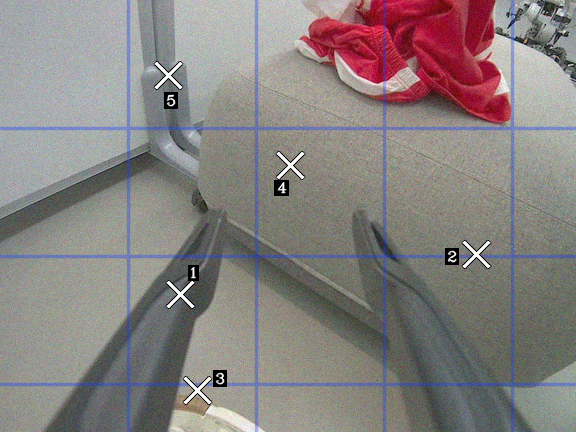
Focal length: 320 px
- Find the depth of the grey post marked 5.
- The grey post marked 5 has a depth from the camera of 68 cm.
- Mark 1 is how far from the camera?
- Mark 1 sits 8 cm from the camera.
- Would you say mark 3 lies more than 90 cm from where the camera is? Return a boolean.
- false
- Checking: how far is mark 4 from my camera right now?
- The scene depth at mark 4 is 41 cm.
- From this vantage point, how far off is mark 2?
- From the viewpoint of this photo, mark 2 is 34 cm away.
